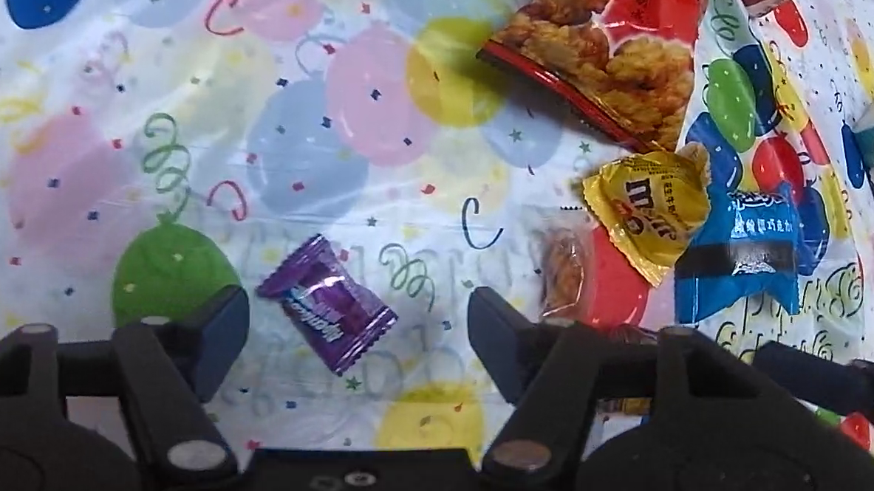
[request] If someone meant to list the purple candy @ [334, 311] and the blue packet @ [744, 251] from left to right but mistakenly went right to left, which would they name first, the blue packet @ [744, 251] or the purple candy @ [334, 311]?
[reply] The blue packet
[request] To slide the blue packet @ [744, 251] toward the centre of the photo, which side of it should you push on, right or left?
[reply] Right
